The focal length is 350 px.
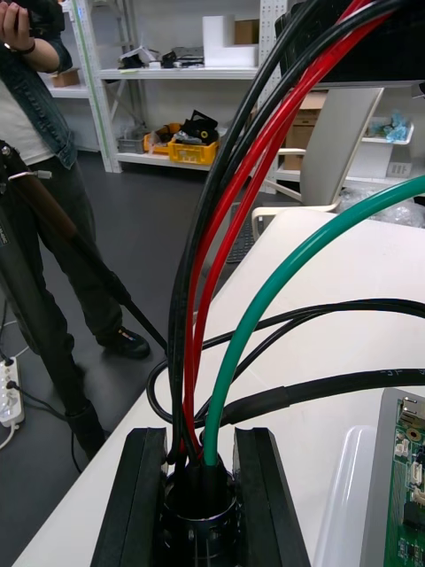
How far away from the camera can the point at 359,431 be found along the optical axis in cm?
31.3

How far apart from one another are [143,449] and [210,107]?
124.06 inches

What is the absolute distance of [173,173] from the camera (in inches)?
121.79

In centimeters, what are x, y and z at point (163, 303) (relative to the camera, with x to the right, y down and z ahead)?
(-22.0, 10.1, 166.2)

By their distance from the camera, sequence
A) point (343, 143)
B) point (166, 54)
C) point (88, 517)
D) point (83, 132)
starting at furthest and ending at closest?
point (83, 132) > point (166, 54) > point (343, 143) > point (88, 517)

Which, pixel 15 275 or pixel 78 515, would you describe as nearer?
pixel 78 515

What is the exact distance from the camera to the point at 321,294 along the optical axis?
60.8 centimetres

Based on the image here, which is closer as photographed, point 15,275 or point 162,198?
point 15,275

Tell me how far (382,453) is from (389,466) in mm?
10

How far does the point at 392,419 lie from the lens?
0.26 m

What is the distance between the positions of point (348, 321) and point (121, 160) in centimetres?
313.6

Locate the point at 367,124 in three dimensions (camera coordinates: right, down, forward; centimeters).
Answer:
(38.9, -39.1, 85.2)

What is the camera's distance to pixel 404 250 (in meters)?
0.70

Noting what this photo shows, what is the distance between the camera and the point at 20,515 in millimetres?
947

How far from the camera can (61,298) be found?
1703 mm

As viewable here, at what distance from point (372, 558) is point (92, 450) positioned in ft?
1.86

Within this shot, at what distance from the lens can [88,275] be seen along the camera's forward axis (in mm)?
1158

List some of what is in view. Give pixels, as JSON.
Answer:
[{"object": "round socket", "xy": [199, 523]}]
